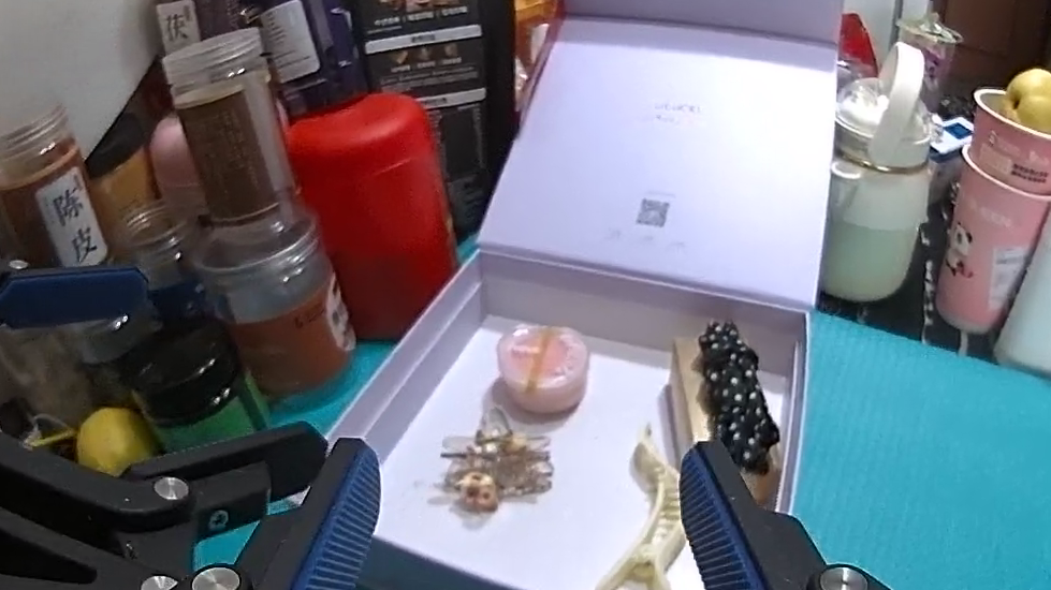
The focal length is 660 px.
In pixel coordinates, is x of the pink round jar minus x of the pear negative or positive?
Negative
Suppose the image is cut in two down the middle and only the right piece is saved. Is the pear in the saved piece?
Yes
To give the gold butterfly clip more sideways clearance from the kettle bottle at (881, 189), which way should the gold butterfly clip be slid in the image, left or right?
Left
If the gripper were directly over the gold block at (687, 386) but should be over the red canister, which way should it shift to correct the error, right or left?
Left
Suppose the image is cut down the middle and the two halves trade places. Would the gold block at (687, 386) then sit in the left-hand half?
Yes
